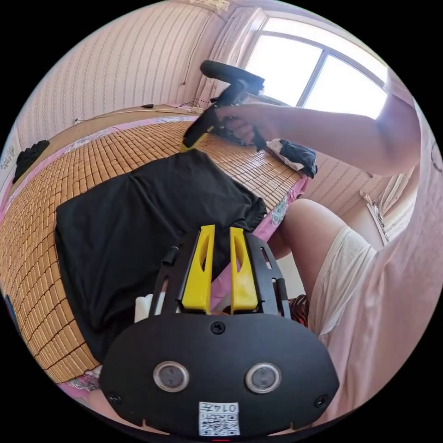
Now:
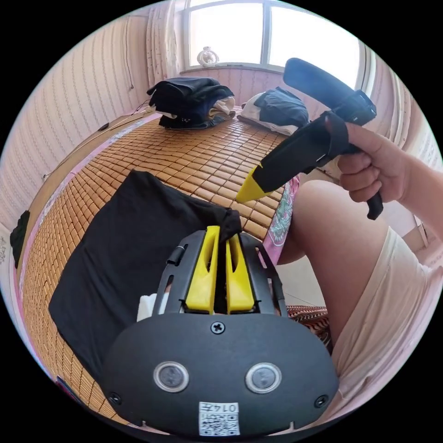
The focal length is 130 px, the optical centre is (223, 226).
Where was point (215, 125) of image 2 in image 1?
[248, 146]
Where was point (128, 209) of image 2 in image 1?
[184, 168]
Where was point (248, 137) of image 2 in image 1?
[267, 162]
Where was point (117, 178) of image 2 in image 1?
[169, 148]
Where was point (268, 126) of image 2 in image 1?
[283, 159]
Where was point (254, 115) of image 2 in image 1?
[277, 149]
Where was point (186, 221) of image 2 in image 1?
[226, 188]
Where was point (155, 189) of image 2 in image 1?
[207, 165]
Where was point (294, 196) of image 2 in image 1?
[289, 206]
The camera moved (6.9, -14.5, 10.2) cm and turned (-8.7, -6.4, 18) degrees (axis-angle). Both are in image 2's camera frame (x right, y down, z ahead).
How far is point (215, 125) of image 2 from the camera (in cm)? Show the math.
Same point in image 1: (248, 146)
Lens distortion: too large to triangulate
Depth ≈ 45.6 cm
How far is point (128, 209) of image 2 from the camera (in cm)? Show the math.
Same point in image 1: (184, 168)
Lens distortion: too large to triangulate
Depth ≈ 22.9 cm
